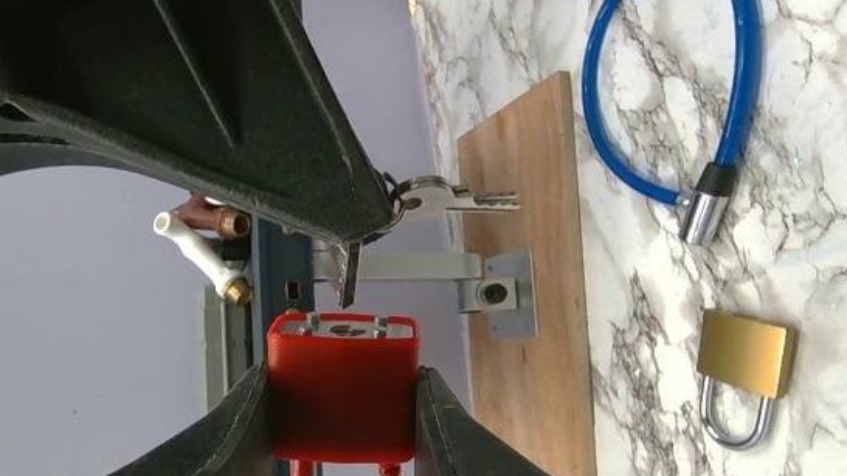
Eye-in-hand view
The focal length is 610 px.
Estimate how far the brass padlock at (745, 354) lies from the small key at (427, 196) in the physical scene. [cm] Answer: 38.9
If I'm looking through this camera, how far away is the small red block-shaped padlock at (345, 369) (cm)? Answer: 13.2
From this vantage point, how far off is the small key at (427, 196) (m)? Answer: 0.139
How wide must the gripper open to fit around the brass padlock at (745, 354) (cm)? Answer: 5.7
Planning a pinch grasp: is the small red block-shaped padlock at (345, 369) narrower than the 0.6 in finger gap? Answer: no
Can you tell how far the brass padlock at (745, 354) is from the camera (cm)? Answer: 42.9
